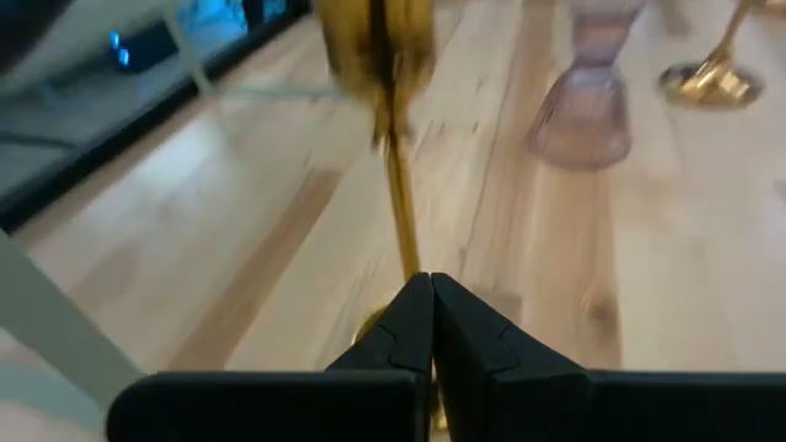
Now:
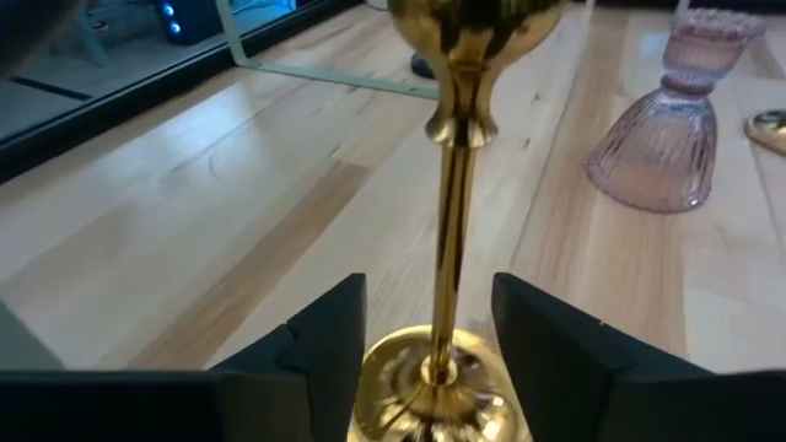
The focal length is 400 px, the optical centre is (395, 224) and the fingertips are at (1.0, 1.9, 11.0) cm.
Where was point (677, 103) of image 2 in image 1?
[590, 76]
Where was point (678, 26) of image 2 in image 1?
[577, 13]
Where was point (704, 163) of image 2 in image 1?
[620, 123]
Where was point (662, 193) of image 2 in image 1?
[590, 153]
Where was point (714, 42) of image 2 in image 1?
[607, 22]
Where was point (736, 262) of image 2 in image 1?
[653, 201]
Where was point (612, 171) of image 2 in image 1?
[547, 141]
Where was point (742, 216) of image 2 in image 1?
[658, 161]
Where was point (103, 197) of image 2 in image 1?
[108, 234]
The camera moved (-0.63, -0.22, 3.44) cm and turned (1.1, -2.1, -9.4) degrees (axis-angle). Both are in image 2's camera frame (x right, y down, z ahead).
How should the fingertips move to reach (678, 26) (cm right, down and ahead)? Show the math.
Match in image 1: (577, 13)
Lens distortion: small
With the camera's turn undone = (577, 13) rotated by (-1.1, 2.1, 9.4) degrees = (625, 53)
Disparity in x = 625 - 678 = -53 px
Pixels from centre = 625 - 395 = 230 px
Depth = (focal length · move right - pixels from centre · move ahead) / disparity = (400 · (-0.63) - 230 · 3.44) / (-53) = (-252 - 791.2) / (-53) = -1043.2 / (-53) = 19.7 cm
Right of the camera ≈ 14.2 cm
Down from the camera ≈ -10.0 cm
From the fingertips = (right, down, depth) - fingertips = (14.2, -10.0, 19.7) - (1.0, 1.9, 11.0) = (13.2, -11.9, 8.7) cm
Would the fingertips close on that exact spot? no
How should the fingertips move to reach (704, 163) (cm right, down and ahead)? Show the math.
Match in image 1: (620, 123)
Lens distortion: small
With the camera's turn undone = (620, 123) rotated by (-1.1, 2.1, 9.4) degrees = (652, 169)
Disparity in x = 652 - 704 = -52 px
Pixels from centre = 652 - 395 = 257 px
Depth = (focal length · move right - pixels from centre · move ahead) / disparity = (400 · (-0.63) - 257 · 3.44) / (-52) = (-252 - 884.08) / (-52) = -1136.08 / (-52) = 21.8 cm
Right of the camera ≈ 17.1 cm
Down from the camera ≈ -3.4 cm
From the fingertips = (right, down, depth) - fingertips = (17.1, -3.4, 21.8) - (1.0, 1.9, 11.0) = (16.1, -5.3, 10.8) cm
Would the fingertips close on that exact spot? no
